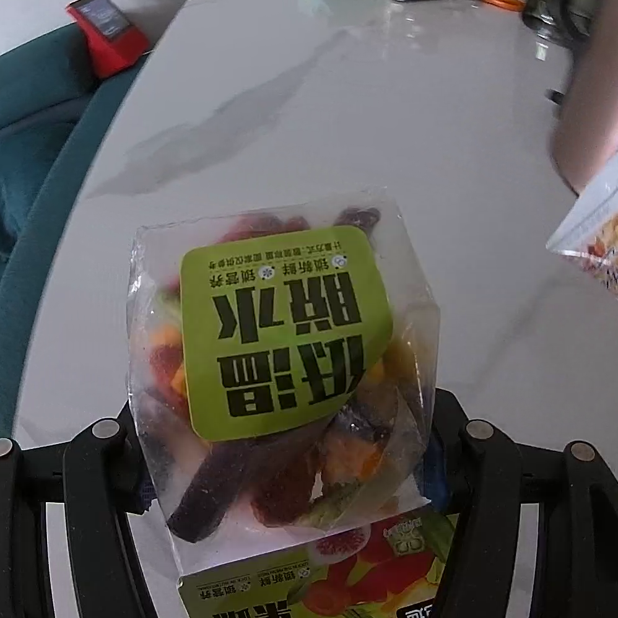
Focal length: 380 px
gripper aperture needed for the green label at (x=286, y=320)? approximately 38 mm
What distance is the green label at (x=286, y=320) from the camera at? approximately 68 mm
